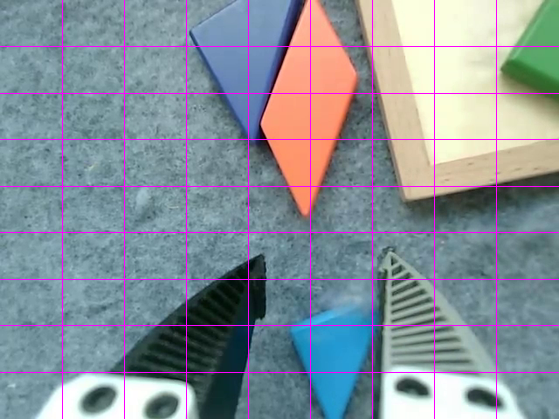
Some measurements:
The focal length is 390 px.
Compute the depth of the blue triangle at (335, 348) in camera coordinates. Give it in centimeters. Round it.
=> 12
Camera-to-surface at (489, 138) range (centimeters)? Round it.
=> 12
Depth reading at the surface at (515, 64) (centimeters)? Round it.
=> 11
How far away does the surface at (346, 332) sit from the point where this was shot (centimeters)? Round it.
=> 12
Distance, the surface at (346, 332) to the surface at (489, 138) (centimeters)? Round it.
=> 7
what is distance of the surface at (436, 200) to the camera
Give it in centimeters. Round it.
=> 13
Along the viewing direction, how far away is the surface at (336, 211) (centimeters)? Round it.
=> 13
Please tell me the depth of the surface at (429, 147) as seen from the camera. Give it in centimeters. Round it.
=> 12
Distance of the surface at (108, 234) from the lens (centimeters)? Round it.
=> 14
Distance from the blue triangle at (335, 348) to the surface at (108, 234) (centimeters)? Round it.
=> 9
